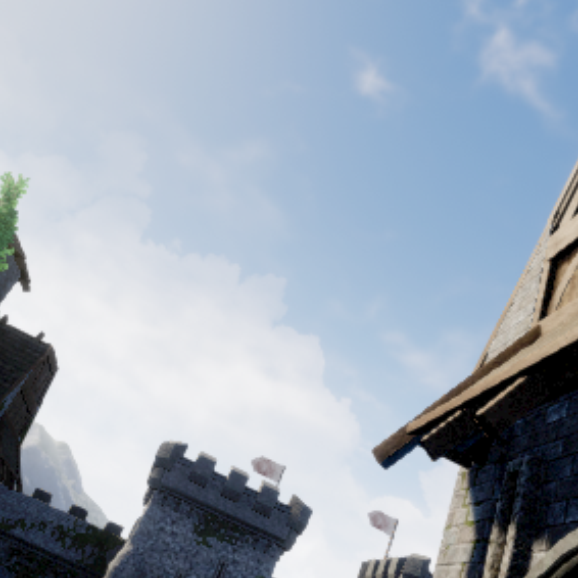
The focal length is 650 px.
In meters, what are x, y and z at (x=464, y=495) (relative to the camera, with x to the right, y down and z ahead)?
(1.80, 2.06, 6.72)

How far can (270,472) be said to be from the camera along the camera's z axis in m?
58.9

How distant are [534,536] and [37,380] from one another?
962 inches

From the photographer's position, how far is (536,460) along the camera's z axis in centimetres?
563

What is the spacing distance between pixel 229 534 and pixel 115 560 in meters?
7.64

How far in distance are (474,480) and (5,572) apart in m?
47.7

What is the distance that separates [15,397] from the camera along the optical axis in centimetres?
2471

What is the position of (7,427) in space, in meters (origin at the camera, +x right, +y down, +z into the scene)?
(-10.27, 4.97, 25.20)

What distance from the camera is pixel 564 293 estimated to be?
6.71 meters

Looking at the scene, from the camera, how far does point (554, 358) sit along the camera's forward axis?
4.47m

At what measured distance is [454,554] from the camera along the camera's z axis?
6377 millimetres

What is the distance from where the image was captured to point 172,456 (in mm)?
48069

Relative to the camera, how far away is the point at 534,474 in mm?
5551

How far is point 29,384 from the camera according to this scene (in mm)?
25798

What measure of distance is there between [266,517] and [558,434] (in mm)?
45346

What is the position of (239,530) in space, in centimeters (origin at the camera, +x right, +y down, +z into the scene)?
(-327, 1676, 4802)

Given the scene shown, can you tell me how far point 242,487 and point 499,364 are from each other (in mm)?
43852

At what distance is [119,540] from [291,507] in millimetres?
12214
